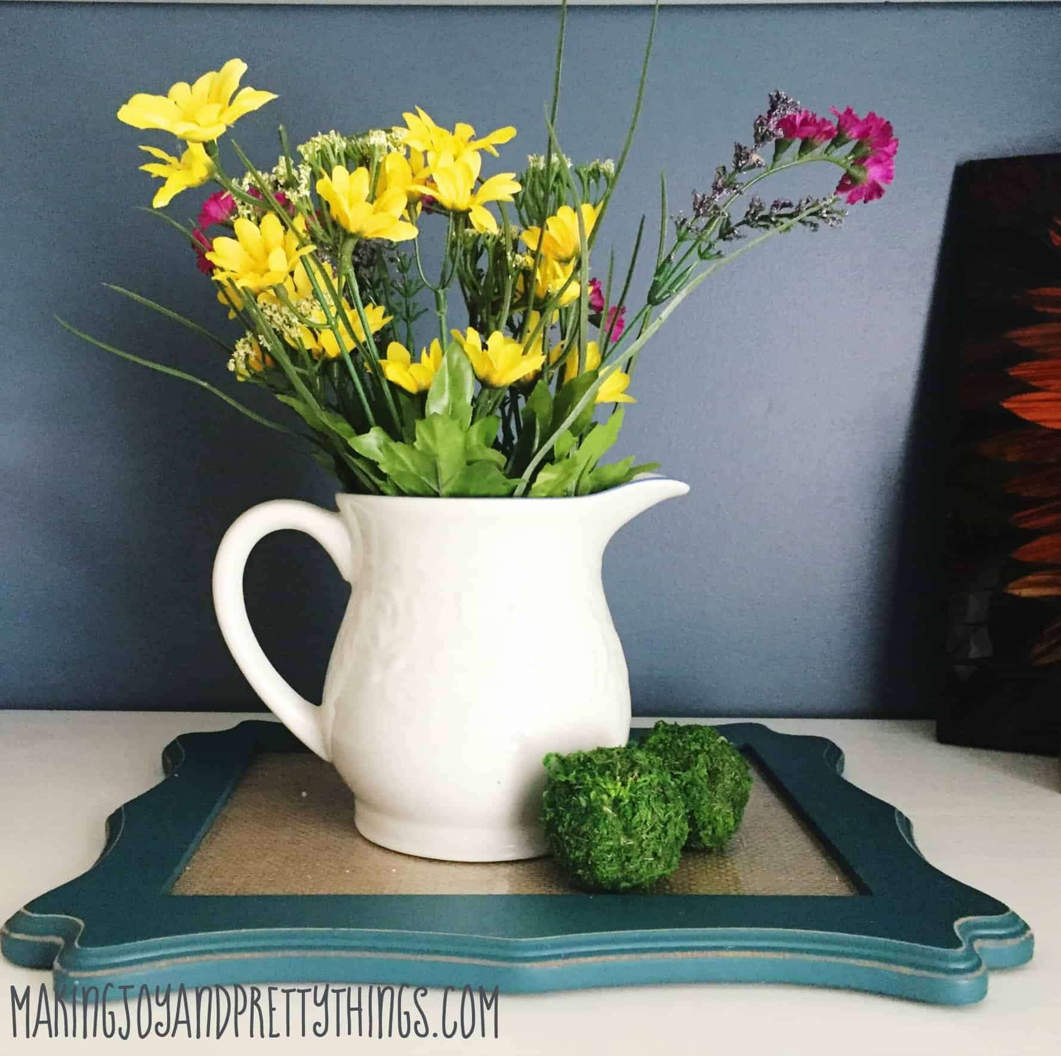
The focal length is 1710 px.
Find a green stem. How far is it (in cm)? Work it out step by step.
Position in the image: (179, 375)
Edges: (56, 320), (301, 435)
Span in the image = sqrt((301 - 56)^2 + (435 - 320)^2) = 271 px
Physical span ≈ 12.5 cm
Depth = focal length * physical span / span in the image = 1710 * 12.5 / 271 = 78.9 cm
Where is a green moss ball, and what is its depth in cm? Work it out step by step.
Position in the image: (613, 818)
Edges: (552, 753), (668, 875)
Span in the image = sqrt((668 - 552)^2 + (875 - 753)^2) = 168 px
Physical span ≈ 7.1 cm
Depth = focal length * physical span / span in the image = 1710 * 7.1 / 168 = 72.3 cm
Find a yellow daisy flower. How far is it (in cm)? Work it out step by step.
Position in the image: (196, 105)
Edges: (119, 120), (272, 92)
Span in the image = sqrt((272 - 119)^2 + (120 - 92)^2) = 156 px
Physical span ≈ 6.5 cm
Depth = focal length * physical span / span in the image = 1710 * 6.5 / 156 = 71.2 cm
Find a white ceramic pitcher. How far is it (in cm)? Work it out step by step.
Position in the image: (452, 655)
Edges: (357, 824), (650, 477)
Span in the image = sqrt((650 - 357)^2 + (824 - 477)^2) = 454 px
Physical span ≈ 20.4 cm
Depth = focal length * physical span / span in the image = 1710 * 20.4 / 454 = 76.8 cm
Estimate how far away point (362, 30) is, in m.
1.050
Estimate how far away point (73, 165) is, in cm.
105.8
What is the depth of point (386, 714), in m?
0.768
